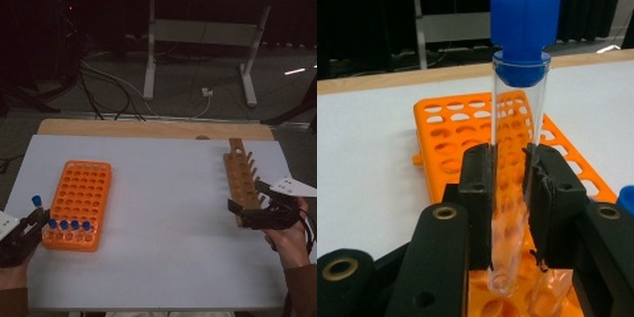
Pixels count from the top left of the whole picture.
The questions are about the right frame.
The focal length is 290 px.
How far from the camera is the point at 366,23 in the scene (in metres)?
1.55

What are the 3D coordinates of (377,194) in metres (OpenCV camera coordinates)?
(-0.089, 0.033, 0.260)

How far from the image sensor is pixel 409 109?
37.5cm

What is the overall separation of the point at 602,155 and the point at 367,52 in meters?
1.69

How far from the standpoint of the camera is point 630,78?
47.0 centimetres

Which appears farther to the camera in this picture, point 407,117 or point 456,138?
point 407,117

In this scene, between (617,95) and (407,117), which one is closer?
(407,117)

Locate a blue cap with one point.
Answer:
(522, 60)

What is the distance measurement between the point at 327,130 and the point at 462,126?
176 mm

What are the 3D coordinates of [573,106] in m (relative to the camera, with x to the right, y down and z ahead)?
(0.136, -0.072, 0.393)

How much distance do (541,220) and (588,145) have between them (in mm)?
269

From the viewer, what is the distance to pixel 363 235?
22.7 cm

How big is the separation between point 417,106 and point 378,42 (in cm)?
150.6

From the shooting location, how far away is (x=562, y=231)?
0.255 ft

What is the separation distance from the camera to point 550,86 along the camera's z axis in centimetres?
43.9

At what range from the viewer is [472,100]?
300 mm

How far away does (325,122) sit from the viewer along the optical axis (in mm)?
347

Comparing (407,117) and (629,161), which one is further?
(407,117)
